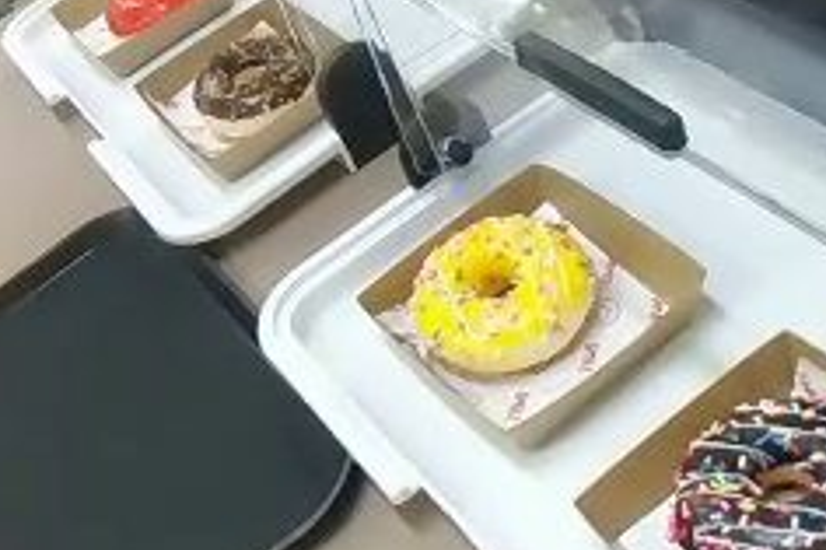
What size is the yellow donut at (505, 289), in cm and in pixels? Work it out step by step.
True span ~ 8.6 cm
Opposite edges: (414, 294), (593, 294)
Span in the image = 593 - 414 = 179 px
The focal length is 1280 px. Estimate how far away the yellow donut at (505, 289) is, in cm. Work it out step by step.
Distance = focal length * true span / span in the image = 1280 * 8.6 / 179 = 61.5 cm
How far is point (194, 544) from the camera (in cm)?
60.5
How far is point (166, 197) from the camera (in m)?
0.798
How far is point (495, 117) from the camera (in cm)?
69.2
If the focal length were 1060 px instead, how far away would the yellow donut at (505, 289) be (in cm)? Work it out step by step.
Distance = focal length * true span / span in the image = 1060 * 8.6 / 179 = 50.9 cm
